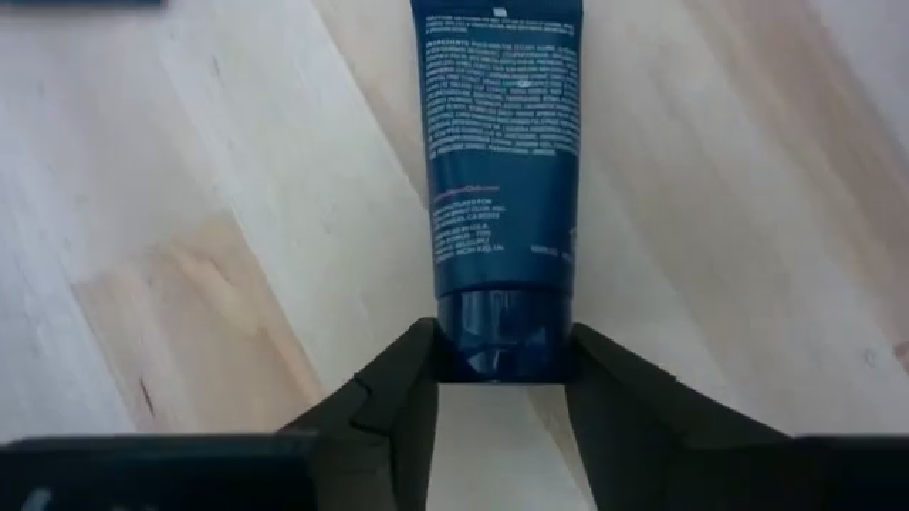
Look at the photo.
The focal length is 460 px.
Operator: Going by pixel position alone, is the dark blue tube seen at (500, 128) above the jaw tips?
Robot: Yes.
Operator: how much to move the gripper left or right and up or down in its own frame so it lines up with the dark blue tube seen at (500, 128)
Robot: 0.1 cm to the left, 4.8 cm up.
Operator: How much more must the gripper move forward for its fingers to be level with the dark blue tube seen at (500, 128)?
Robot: 0.9 cm.
